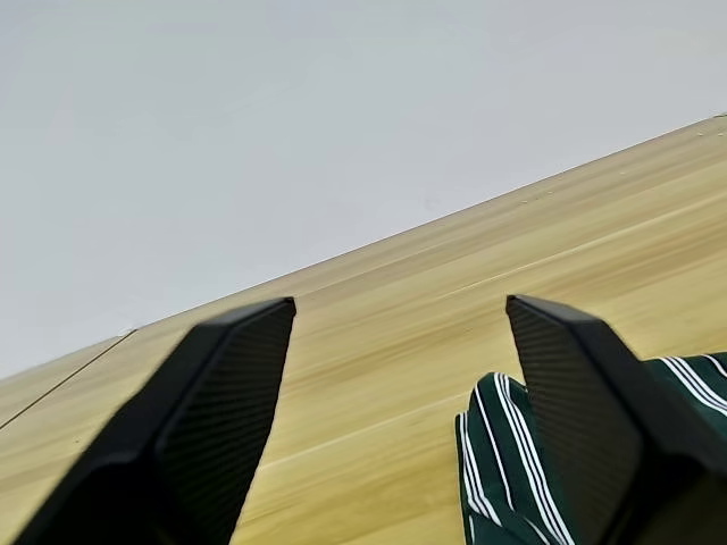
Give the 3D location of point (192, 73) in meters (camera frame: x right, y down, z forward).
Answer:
(-0.260, -0.318, 0.500)

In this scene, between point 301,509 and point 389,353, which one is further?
point 389,353

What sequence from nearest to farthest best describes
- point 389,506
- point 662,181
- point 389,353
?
point 389,506, point 389,353, point 662,181

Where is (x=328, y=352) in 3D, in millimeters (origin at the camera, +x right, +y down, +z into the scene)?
(-47, 67, 379)

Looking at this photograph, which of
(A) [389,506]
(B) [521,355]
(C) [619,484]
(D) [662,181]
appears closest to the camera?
(C) [619,484]

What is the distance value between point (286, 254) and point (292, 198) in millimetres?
102

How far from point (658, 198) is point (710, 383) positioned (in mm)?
348

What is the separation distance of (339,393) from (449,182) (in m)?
0.457

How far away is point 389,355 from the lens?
0.338 m

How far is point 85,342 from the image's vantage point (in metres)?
0.632

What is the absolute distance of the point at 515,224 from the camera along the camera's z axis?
1.727ft

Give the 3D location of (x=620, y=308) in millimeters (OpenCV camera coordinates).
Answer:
(210, 14, 291)

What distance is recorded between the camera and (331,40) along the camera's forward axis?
50.1 centimetres

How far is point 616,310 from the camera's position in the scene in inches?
11.49

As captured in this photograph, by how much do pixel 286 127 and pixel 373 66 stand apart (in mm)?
160

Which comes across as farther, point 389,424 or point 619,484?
point 389,424

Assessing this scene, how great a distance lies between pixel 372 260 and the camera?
0.583 metres

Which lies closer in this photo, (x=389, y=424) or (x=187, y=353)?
(x=187, y=353)

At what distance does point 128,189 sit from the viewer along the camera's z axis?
21.66 inches

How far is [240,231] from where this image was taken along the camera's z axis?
592mm

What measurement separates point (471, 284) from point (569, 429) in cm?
35.1

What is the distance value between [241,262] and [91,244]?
0.239m

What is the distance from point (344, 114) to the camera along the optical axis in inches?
21.42
